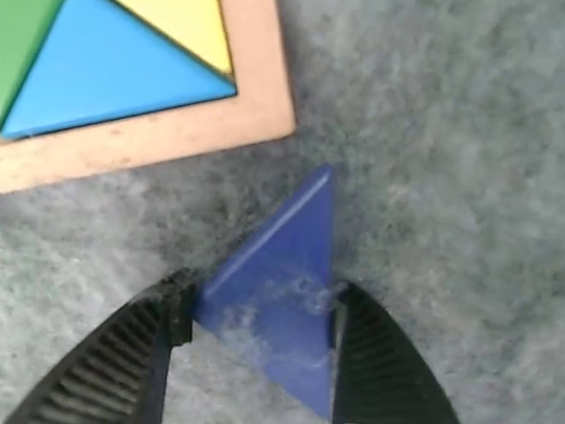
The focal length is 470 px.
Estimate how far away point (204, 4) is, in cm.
8.7
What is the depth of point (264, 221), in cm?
11.3
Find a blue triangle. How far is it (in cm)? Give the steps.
Location: (266, 303)
Endpoints: (202, 291), (330, 292)
Size in pixels = √((330 − 202)² + (292 − 291)²) = 128 px
True size ≈ 3.1 cm
Depth = focal length × true size / size in pixels = 470 × 3.1 / 128 = 11.4 cm
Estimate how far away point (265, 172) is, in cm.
10.9
